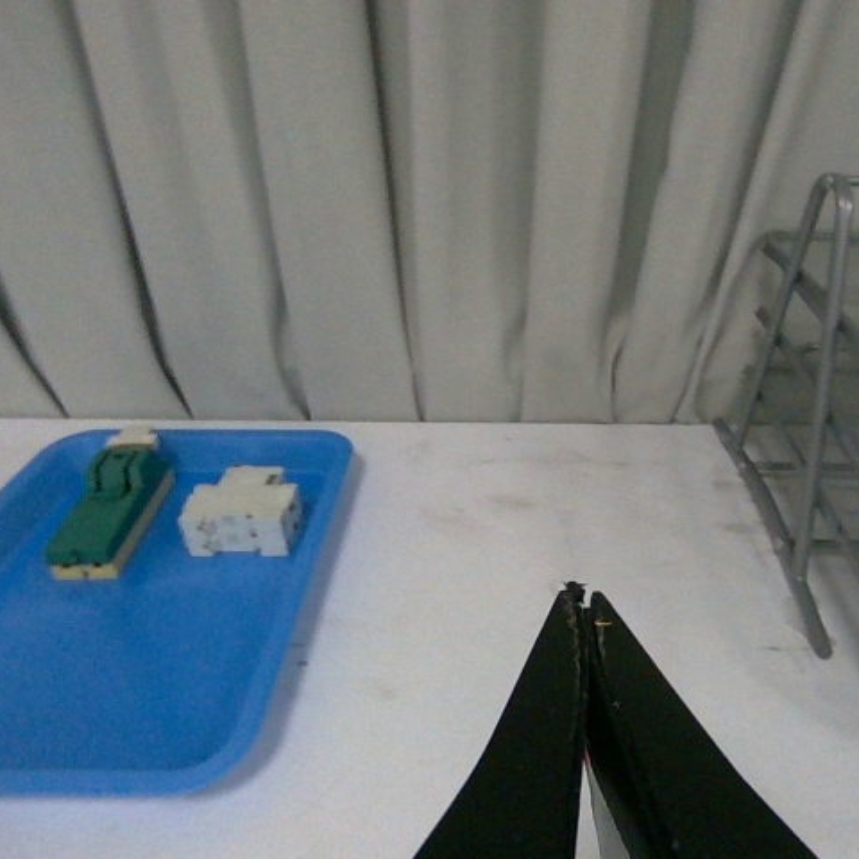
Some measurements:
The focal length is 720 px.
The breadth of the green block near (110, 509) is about 5.3 centimetres.
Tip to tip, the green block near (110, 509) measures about 12.4 centimetres.
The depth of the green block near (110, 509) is 51.6 centimetres.
